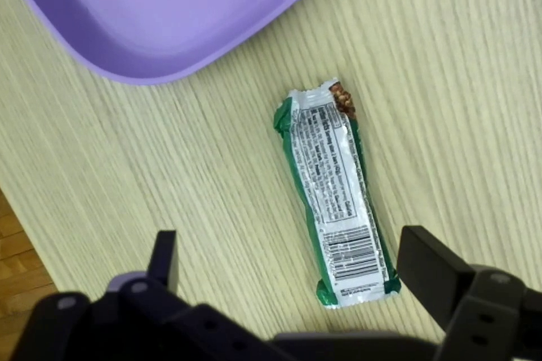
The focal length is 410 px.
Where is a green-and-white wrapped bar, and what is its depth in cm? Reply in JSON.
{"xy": [338, 196], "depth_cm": 22.7}
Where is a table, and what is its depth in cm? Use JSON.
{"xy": [195, 180], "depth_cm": 26.7}
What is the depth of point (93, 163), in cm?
27.7
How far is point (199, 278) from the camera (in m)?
0.288
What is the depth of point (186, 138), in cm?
26.0
